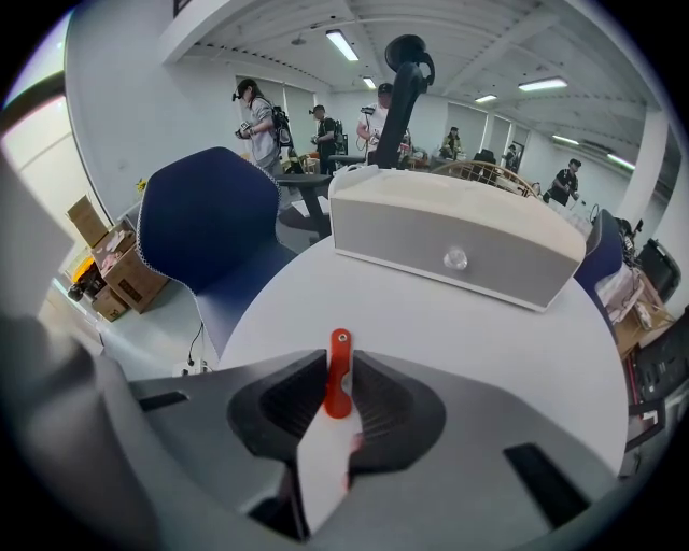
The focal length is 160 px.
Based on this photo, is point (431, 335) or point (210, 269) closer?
point (431, 335)

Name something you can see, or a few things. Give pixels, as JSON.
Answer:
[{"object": "utility knife", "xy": [326, 457]}]

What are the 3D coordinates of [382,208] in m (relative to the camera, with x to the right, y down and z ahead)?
(0.033, -0.053, 0.126)

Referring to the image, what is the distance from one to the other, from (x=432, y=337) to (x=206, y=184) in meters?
0.621

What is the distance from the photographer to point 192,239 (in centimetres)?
37.6

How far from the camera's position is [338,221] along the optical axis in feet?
0.510

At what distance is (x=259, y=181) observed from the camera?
0.447m

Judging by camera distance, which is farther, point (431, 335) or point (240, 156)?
point (240, 156)

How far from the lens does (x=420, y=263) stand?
0.460 ft

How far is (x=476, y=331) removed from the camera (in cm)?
10.9

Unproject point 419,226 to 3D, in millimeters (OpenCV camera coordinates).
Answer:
(61, -38, 121)

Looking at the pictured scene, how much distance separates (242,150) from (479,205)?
3394 mm

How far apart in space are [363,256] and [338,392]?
0.125 m

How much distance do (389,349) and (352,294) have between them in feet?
0.188

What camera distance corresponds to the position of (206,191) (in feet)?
1.205

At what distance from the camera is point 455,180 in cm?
17.6

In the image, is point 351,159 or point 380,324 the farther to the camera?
point 351,159

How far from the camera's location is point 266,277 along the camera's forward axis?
0.506 metres
